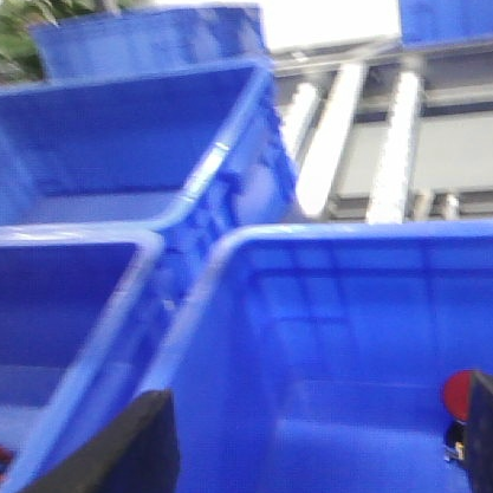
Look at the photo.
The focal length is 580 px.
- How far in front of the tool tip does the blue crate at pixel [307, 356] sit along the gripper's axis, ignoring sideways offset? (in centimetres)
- 32.2 cm
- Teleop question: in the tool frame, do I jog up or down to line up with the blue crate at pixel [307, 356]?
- down
